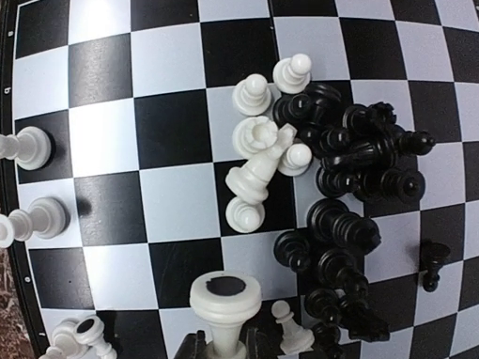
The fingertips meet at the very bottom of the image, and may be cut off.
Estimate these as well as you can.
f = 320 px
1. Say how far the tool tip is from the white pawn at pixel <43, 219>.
3.5 inches
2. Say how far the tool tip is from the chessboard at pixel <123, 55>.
4.8 inches
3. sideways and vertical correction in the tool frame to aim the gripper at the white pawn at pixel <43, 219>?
3.0 inches left and 0.8 inches up
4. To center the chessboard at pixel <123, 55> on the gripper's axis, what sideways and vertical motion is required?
1.8 inches left and 3.2 inches up
